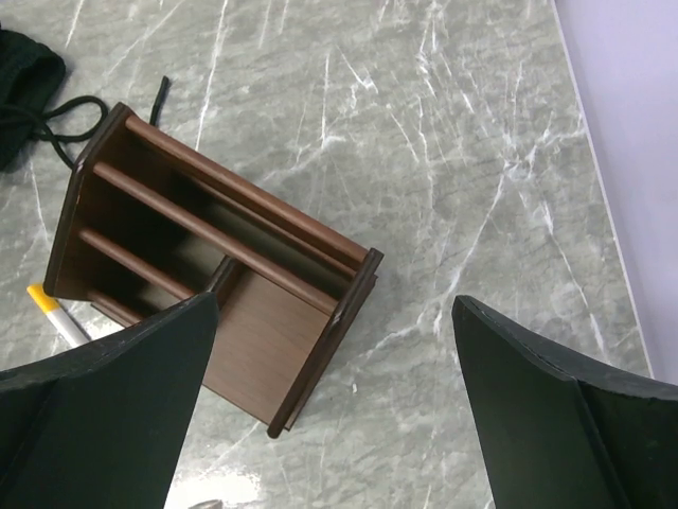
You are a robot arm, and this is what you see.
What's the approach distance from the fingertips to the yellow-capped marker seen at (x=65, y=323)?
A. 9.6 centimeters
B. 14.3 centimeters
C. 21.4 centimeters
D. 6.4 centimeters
A
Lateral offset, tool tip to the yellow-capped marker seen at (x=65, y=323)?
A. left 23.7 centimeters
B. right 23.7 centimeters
A
